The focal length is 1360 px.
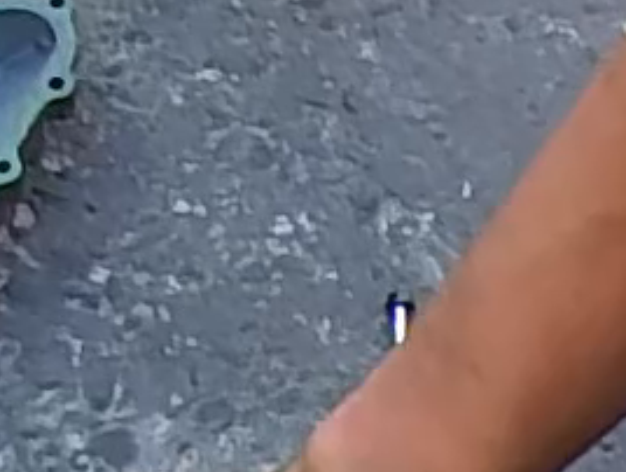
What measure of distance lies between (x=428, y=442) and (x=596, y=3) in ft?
1.14

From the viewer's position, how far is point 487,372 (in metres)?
0.35

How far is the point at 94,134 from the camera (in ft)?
1.96

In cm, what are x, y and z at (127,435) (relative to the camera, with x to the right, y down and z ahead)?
(-7.2, 7.7, 52.9)

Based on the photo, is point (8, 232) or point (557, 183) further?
point (8, 232)

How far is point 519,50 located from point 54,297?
242 mm

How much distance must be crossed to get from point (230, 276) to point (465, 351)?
220 millimetres

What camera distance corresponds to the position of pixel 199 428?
53.2 centimetres

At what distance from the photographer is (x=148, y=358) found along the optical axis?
545 millimetres

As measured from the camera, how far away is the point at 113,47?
2.026 ft

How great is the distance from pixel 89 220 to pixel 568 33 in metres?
0.24

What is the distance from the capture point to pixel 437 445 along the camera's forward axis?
35.8 cm

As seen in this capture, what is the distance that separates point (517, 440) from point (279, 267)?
23.1 centimetres

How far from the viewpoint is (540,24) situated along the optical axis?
0.64 metres

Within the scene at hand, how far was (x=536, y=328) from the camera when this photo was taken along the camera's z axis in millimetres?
341

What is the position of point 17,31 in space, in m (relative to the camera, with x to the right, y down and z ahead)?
(-0.126, -0.087, 0.576)

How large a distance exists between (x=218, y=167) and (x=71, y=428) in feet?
0.43

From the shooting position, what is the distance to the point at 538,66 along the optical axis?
62.5 cm

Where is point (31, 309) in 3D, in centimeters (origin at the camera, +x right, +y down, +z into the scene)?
(-11.4, 3.0, 55.4)
